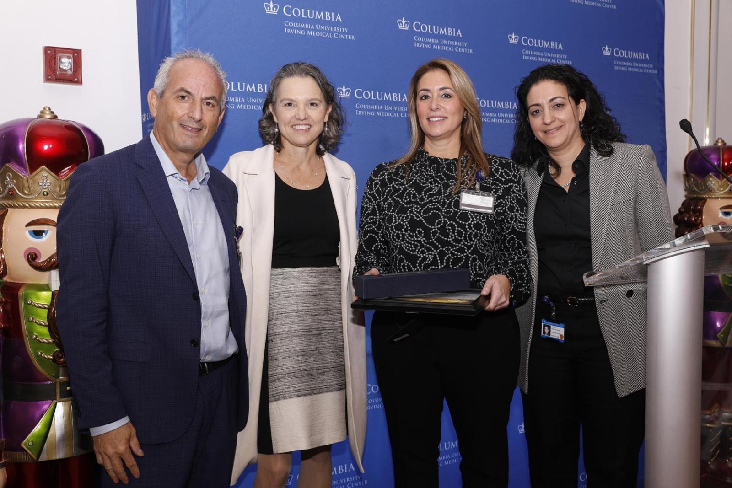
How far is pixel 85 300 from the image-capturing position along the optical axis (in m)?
1.58

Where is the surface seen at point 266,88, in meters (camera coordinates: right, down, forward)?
(-0.48, -0.76, 2.81)

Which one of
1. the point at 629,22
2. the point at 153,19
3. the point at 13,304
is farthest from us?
the point at 629,22

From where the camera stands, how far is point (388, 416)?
2.30 meters

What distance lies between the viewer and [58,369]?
2072 millimetres

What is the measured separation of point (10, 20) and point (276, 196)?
1.58 meters

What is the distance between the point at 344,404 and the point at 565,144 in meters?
1.46

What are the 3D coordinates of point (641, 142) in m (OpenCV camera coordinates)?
(1.84, -0.68, 3.87)

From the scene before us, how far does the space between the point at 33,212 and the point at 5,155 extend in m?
0.22

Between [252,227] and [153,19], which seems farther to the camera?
[153,19]

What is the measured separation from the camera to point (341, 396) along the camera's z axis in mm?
2418

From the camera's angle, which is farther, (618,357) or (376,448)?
(376,448)

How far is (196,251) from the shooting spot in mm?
1814

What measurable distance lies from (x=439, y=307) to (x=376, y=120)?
1.55 m

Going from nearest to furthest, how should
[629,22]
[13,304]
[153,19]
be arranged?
1. [13,304]
2. [153,19]
3. [629,22]

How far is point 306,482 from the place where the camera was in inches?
98.0

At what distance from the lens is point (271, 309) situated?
7.52ft

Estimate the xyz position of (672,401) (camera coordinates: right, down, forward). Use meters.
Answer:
(0.71, 0.37, 1.34)

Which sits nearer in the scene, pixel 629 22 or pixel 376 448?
pixel 376 448

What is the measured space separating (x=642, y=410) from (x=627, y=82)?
2363 millimetres

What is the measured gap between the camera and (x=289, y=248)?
7.55 ft

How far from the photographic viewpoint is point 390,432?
7.56 feet

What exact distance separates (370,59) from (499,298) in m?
1.61
